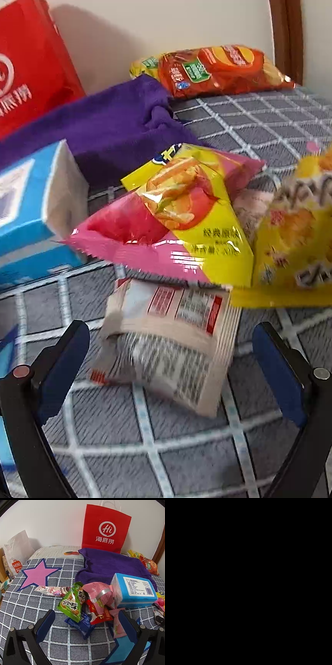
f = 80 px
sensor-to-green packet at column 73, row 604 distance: 15.0 cm.
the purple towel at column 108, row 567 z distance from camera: 31.9 cm.
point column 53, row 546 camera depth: 43.9 cm.
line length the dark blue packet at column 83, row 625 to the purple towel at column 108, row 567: 26.0 cm.
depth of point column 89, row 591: 17.2 cm.
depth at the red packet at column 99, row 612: 15.4 cm.
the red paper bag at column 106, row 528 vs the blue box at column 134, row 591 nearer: The blue box.
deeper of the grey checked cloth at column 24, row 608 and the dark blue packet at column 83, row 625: The grey checked cloth.
